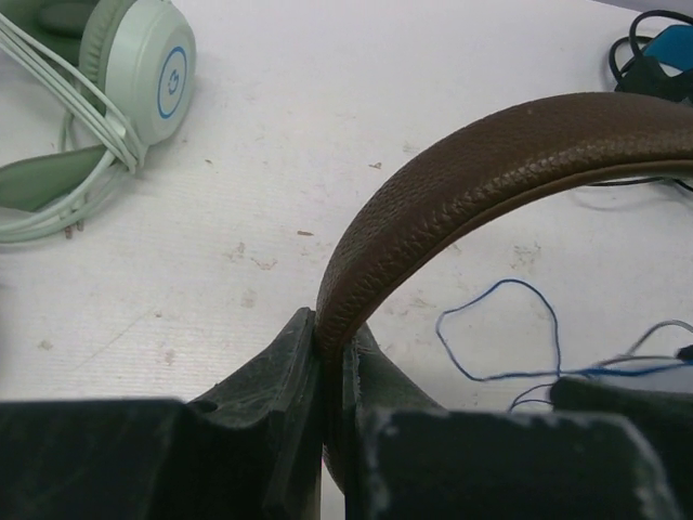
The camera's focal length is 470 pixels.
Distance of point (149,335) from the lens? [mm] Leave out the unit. 322
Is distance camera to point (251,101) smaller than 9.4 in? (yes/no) no
